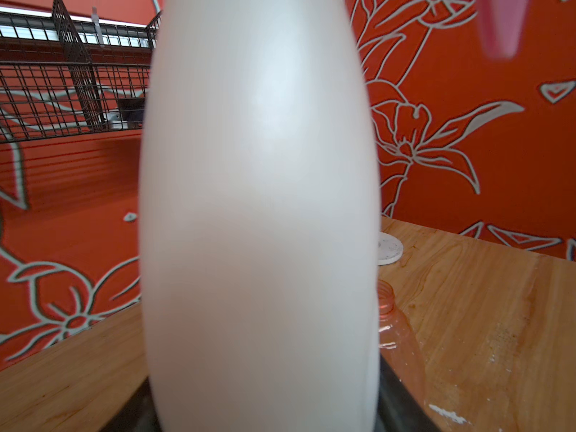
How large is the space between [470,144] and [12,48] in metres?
0.768

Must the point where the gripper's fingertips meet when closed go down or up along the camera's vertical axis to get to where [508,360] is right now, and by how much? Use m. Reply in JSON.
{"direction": "down", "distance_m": 0.098}

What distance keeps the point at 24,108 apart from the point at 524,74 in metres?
0.786

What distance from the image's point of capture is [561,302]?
0.339 metres

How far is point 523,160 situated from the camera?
1.583ft

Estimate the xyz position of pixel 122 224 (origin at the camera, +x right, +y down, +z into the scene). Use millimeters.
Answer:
(-283, 13, 403)

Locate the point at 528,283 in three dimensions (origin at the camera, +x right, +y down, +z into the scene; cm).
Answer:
(35.7, 9.3, 37.7)

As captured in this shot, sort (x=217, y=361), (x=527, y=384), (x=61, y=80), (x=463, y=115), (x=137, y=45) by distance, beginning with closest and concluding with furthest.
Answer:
1. (x=217, y=361)
2. (x=527, y=384)
3. (x=61, y=80)
4. (x=137, y=45)
5. (x=463, y=115)

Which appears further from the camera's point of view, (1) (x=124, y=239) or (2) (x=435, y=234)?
(2) (x=435, y=234)

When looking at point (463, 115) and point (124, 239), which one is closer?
point (124, 239)

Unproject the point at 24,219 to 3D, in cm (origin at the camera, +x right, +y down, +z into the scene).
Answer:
(-36.4, 0.4, 31.8)

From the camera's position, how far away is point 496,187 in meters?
0.523

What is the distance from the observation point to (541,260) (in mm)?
423

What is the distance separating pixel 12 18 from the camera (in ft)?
0.837

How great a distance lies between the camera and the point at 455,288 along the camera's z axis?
14.89 inches

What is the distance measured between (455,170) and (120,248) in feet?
2.319

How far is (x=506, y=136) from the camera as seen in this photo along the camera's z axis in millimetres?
489

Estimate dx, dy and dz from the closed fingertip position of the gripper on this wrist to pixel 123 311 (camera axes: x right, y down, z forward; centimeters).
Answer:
(-26.7, 10.0, 29.4)

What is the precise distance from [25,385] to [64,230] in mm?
185

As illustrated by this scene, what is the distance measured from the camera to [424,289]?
0.381 meters

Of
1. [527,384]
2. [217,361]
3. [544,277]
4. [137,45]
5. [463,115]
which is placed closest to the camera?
[217,361]

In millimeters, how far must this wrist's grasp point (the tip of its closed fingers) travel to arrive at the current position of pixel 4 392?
410

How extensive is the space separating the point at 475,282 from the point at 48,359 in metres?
0.621

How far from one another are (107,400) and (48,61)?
0.397 meters

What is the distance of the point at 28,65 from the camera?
268mm

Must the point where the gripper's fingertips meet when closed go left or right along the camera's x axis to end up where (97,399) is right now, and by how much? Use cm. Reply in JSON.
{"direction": "left", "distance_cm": 20.9}

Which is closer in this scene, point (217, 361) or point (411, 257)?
point (217, 361)
